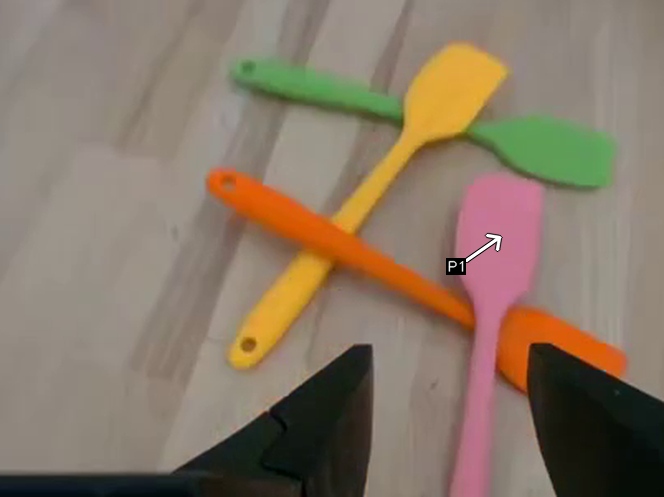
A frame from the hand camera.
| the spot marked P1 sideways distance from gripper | Right 37 millimeters. |
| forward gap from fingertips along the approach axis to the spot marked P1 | 144 millimeters. |
